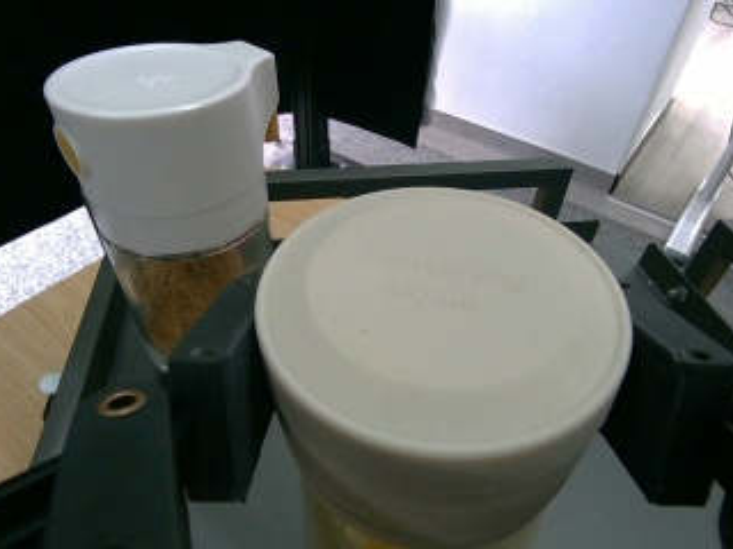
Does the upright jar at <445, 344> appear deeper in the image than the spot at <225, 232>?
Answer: Nope.
